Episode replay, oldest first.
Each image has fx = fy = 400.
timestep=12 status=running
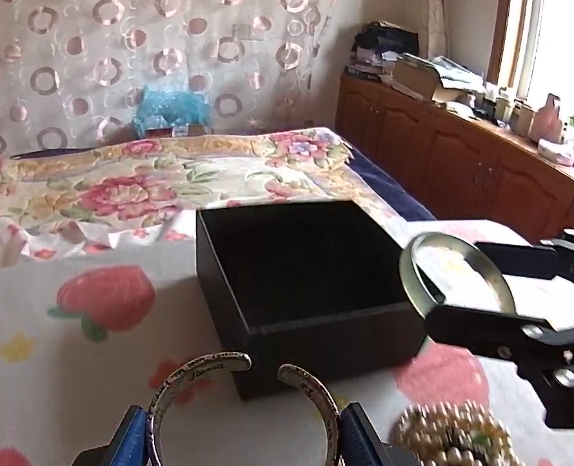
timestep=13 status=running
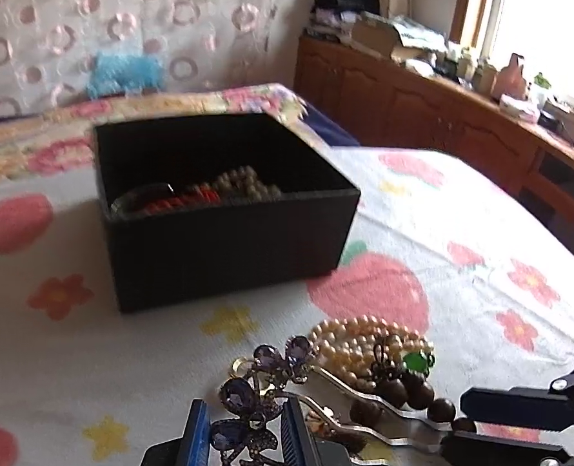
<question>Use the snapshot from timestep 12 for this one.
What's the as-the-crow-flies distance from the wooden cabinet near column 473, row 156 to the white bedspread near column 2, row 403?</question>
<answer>167.7 cm</answer>
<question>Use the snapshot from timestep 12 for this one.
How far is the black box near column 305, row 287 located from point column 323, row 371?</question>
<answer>8.9 cm</answer>
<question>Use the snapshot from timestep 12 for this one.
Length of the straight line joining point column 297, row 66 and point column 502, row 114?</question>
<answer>109.7 cm</answer>
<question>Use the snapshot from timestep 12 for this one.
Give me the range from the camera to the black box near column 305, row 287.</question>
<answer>29.8 cm</answer>
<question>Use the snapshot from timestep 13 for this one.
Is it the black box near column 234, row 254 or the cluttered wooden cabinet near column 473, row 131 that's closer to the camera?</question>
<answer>the black box</answer>
